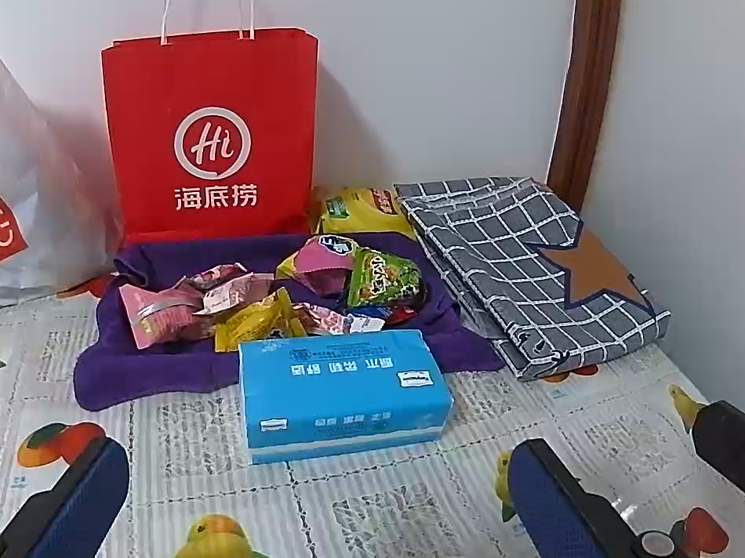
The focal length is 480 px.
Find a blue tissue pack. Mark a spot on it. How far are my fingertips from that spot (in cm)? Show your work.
Where the fingertips would meet: pixel (316, 433), depth ≈ 13.1 cm
Blue tissue pack: pixel (343, 395), depth ≈ 34.5 cm
Forward = object depth - fingertip depth = 34.5 - 13.1 = 21.4 cm
Right of the fingertips ≈ 1.9 cm
Down from the fingertips ≈ 2.8 cm
Total distance = √(forward² + right² + down²) = √(21.4² + 1.9² + 2.8²) = 21.7 cm
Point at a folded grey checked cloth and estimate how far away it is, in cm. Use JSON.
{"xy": [532, 266], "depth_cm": 57.6}
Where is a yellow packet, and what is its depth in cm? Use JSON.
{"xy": [363, 211], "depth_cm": 62.4}
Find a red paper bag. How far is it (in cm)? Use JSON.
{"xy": [210, 140], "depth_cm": 49.8}
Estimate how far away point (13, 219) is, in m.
0.439
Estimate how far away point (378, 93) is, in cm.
63.0
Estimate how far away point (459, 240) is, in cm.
54.9
